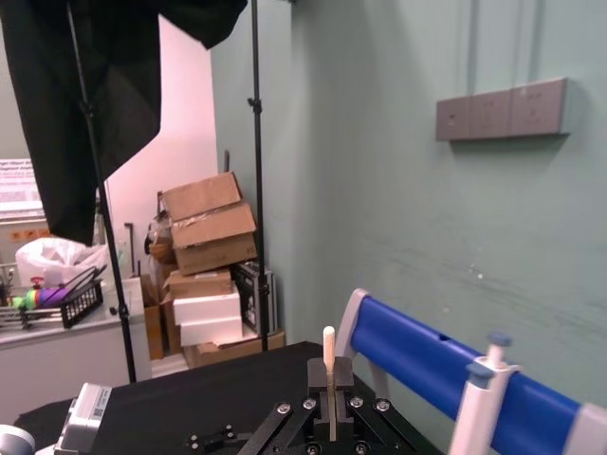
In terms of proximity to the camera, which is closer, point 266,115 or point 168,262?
point 266,115

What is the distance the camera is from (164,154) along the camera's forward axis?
2.518m

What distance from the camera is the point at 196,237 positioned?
176.8 cm

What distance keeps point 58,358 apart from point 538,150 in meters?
1.376

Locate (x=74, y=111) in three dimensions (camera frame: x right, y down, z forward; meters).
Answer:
(-0.643, -0.338, 1.023)

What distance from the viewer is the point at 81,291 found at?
1176mm

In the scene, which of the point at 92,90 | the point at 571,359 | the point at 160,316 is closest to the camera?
the point at 571,359

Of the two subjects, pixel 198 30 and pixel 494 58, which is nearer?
pixel 494 58

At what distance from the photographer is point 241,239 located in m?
1.884

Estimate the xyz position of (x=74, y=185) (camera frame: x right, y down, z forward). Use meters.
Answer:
(-0.650, -0.135, 1.035)

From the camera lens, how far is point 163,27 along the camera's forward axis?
2.382 metres

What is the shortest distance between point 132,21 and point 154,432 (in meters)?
1.108

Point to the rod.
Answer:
(328,365)

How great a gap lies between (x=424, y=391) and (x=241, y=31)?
2047mm

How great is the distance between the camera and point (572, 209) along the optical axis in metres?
0.625

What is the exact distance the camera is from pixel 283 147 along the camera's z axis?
1623 millimetres

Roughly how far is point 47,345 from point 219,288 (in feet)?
2.559

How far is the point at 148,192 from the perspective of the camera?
2.525 m
